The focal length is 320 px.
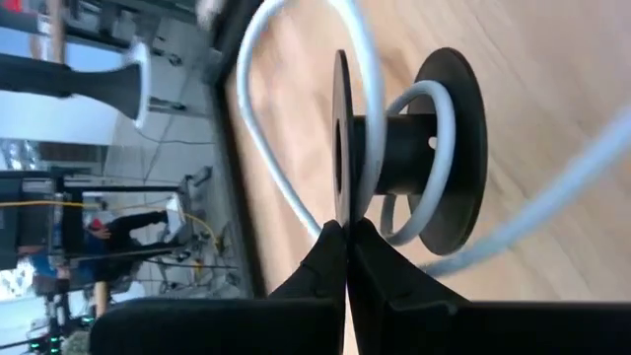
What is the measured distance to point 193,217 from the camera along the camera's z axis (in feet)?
8.332

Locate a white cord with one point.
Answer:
(446, 128)

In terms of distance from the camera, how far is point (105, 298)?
5.801ft

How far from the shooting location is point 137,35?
2782 mm

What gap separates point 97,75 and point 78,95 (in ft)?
0.371

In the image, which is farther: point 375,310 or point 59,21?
point 59,21

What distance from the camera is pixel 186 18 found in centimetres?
209.0

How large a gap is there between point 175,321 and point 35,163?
226.69 inches

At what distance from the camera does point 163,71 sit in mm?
3512

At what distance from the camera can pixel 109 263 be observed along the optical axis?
92.47 inches

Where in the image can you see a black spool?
[409, 147]

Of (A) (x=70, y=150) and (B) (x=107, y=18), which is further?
(A) (x=70, y=150)

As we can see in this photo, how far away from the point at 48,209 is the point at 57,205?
51 mm

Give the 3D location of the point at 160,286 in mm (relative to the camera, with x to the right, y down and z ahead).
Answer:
(-1239, 830, 2489)

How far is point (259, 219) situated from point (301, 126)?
109mm

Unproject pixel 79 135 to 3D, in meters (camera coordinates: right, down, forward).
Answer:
(-3.487, -0.659, 4.614)

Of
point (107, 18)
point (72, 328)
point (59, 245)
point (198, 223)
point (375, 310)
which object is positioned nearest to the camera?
point (375, 310)

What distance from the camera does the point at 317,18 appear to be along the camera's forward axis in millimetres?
250

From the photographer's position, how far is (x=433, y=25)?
0.170 metres
